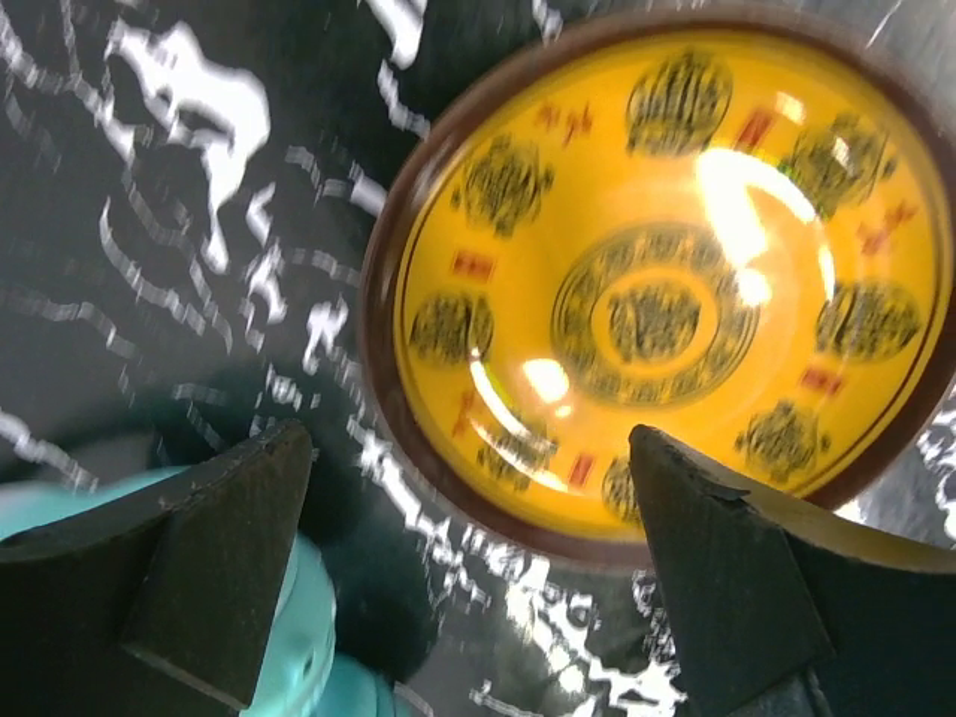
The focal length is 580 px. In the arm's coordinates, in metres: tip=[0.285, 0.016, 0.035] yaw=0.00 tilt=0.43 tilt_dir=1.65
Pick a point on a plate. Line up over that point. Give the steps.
Plate: at (675, 224)
Where the gripper would land: (476, 400)
Gap right in the picture ≈ 0.050 m
Gap up in the picture ≈ 0.052 m
Picture right, in the arm's axes = (cos(yaw), sin(yaw)) = (cos(0.00), sin(0.00)) = (1.000, 0.000)
Picture up, in the arm's axes = (-sin(yaw), cos(yaw)) = (0.000, 1.000)
Move = gap right × picture right + gap up × picture up = 0.050 × (1.000, 0.000) + 0.052 × (0.000, 1.000) = (0.050, 0.052) m
Target = tip + move = (0.285, 0.016) + (0.050, 0.052) = (0.335, 0.068) m
Distance to move = √(0.050² + 0.052²) = 0.072 m
Lined up already (within 0.02 m)? 0.072 ≥ 0.02, so no
